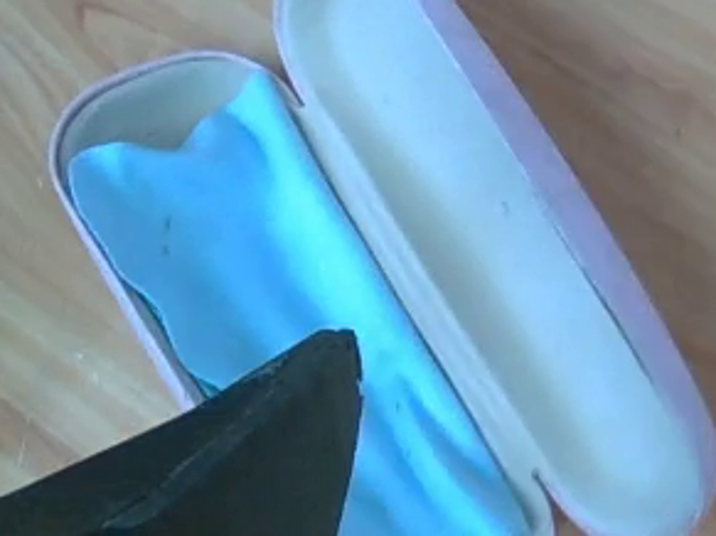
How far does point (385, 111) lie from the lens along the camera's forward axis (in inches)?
10.61

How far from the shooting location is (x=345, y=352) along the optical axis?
143 millimetres

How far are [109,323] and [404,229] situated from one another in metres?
0.093

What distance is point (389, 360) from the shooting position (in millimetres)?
273

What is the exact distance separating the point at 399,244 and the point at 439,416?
4.4cm

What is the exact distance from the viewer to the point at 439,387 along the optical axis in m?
0.268

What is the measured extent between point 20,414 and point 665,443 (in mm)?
181

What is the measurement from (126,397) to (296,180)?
8.1 cm

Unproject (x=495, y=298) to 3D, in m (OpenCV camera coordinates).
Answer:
(0.034, 0.008, 0.259)

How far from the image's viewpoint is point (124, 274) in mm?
254

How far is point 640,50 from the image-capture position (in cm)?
25.5

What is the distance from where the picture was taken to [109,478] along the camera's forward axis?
0.324 ft

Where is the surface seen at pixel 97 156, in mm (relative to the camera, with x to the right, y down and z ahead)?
(-57, -26, 261)

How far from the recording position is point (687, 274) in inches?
9.97

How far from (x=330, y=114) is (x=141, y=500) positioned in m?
0.192

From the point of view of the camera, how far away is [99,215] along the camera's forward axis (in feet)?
0.844

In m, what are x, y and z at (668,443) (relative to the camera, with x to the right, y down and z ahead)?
(0.072, 0.041, 0.239)

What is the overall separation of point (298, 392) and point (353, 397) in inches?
0.98
